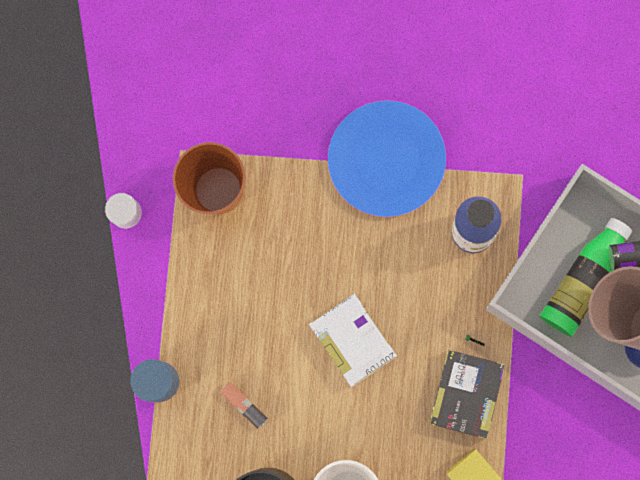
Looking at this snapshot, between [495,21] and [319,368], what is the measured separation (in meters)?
0.490

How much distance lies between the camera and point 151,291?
5.339 ft

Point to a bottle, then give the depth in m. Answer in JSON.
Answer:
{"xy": [583, 280], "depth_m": 1.549}

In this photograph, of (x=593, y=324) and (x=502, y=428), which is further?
(x=502, y=428)

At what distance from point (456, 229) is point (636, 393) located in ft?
0.987

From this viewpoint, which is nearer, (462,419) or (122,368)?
(462,419)

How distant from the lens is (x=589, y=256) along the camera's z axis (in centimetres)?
155.6

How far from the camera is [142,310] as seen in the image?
1625 mm

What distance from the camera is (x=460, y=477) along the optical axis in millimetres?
1529

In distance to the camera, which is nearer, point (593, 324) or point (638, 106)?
point (593, 324)

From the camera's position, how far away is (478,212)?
1.463 m

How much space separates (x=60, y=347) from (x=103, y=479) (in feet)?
0.852

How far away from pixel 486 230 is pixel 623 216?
0.711ft

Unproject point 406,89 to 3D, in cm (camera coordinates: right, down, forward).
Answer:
(10.9, -19.0, 164.3)

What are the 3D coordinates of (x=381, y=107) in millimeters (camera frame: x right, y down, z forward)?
(77, -165, 1628)

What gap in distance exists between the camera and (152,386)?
155.7cm

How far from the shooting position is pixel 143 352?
5.307 feet

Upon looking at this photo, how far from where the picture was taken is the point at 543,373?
1.585 meters
